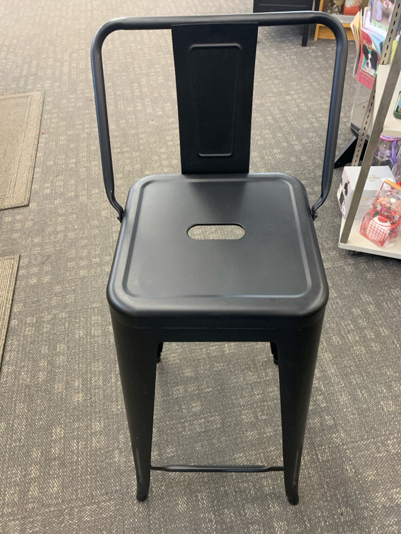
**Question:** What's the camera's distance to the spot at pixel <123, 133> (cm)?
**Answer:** 227.6 cm

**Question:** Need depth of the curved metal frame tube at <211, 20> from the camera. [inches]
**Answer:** 41.9 in

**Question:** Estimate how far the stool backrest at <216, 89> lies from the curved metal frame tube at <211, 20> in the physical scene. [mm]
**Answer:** 117 mm

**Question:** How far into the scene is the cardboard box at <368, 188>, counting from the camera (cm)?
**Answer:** 175.1 cm

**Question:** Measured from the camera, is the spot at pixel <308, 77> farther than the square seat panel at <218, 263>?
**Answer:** yes

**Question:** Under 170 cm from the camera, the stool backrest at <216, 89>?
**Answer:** yes

